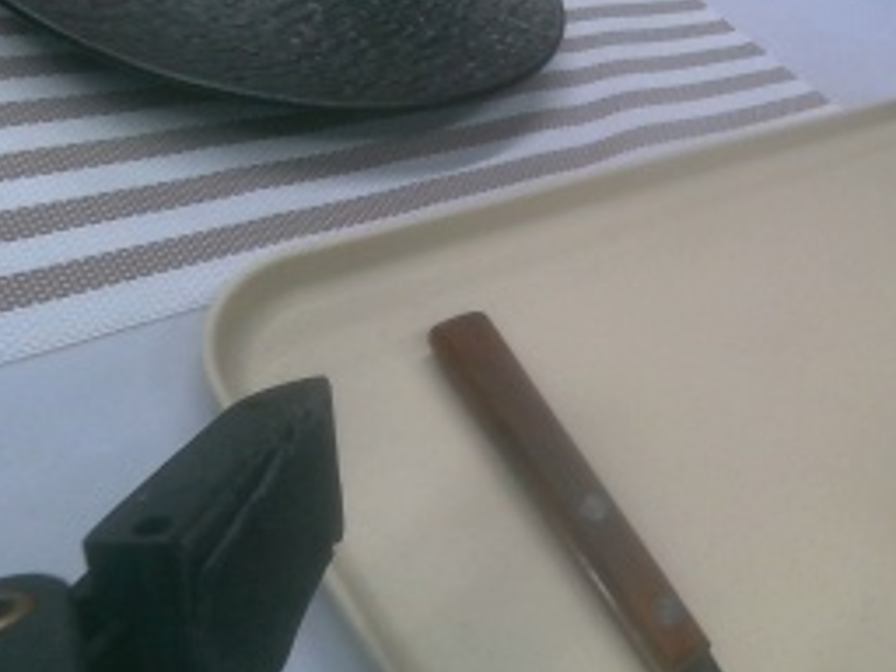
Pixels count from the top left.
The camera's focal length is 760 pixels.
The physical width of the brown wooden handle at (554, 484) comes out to 0.014 m.
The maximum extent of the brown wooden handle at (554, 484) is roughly 0.098 m.
